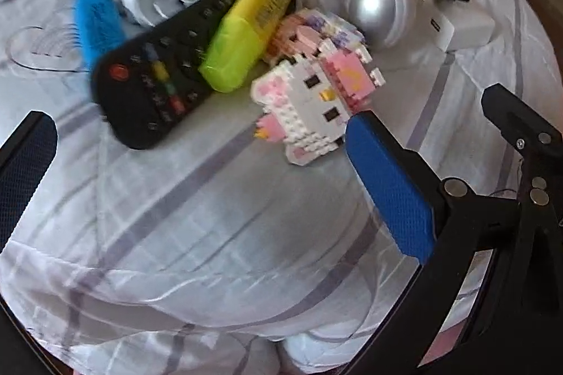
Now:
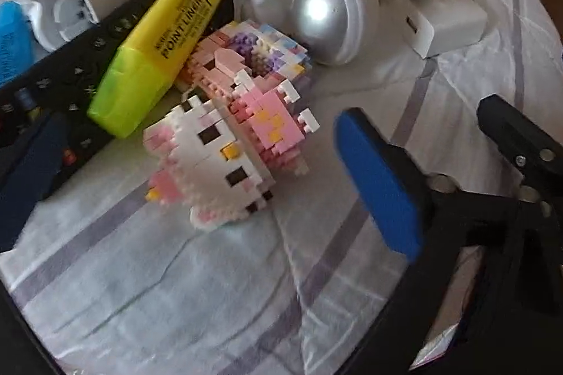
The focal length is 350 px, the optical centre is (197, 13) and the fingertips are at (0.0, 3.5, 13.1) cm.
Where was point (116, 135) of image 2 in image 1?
[221, 89]
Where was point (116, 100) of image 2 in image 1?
[231, 57]
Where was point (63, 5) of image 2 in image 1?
out of view
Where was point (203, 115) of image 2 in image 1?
[308, 66]
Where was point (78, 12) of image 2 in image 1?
out of view
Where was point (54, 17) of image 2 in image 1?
out of view
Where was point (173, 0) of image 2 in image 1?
out of view
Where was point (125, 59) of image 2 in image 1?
[233, 25]
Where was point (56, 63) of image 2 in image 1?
[172, 25]
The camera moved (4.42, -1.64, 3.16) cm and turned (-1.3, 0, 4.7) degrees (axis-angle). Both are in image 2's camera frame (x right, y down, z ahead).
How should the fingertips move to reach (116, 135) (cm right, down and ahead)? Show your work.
In image 1: (221, 89)
Lens distortion: small
Corrected for the turn = (221, 89) rotated by (1.3, 0, -4.7) degrees = (227, 79)
Shift in x = 227 - 116 = 111 px
Pixels from centre = 227 - 197 = 30 px
Depth = (focal length · move right - pixels from centre · move ahead) / shift = (350 · 4.42 - 30 · 3.16) / 111 = (1547 - 94.8) / 111 = 1452.2 / 111 = 13.1 cm
Right of the camera ≈ -3.3 cm
Down from the camera ≈ 4.9 cm
From the fingertips = (right, down, depth) - fingertips = (-3.3, 4.9, 13.1) - (0.0, 3.5, 13.1) = (-3.3, 1.4, 0.0) cm
Is that point where the fingertips would close? maybe
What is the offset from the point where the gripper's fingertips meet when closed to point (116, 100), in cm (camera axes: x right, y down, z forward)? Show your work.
In image 1: (231, 57)
Lens distortion: small
Corrected for the turn = (231, 57) rotated by (1.3, 0, -4.7) degrees = (234, 46)
Shift in x = 234 - 116 = 118 px
Pixels from centre = 234 - 197 = 37 px
Depth = (focal length · move right - pixels from centre · move ahead) / shift = (350 · 4.42 - 37 · 3.16) / 118 = (1547 - 116.92) / 118 = 1430.08 / 118 = 12.1 cm
Right of the camera = (x - centre x) · depth / focal length = (116 - 197) · 12.1 / 350 = -2.8 cm
Down from the camera = (y - centre y) · depth / focal length = (100 - 13) · 12.1 / 350 = 3.0 cm
From the fingertips = (right, down, depth) - fingertips = (-2.8, 3.0, 12.1) - (0.0, 3.5, 13.1) = (-2.8, -0.5, -1.0) cm
Is that point where the fingertips would close? maybe
